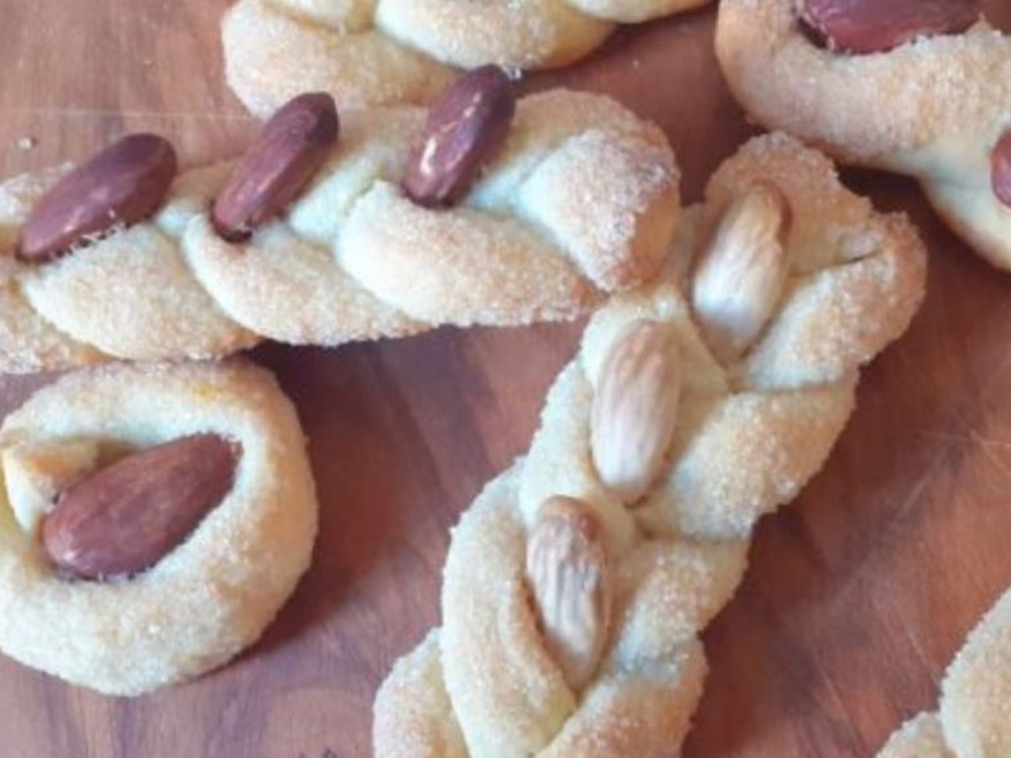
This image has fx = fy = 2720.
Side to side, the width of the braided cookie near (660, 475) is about 2.8 cm.
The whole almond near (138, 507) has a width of 1.3 cm.
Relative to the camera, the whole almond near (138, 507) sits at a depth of 32.2 cm.
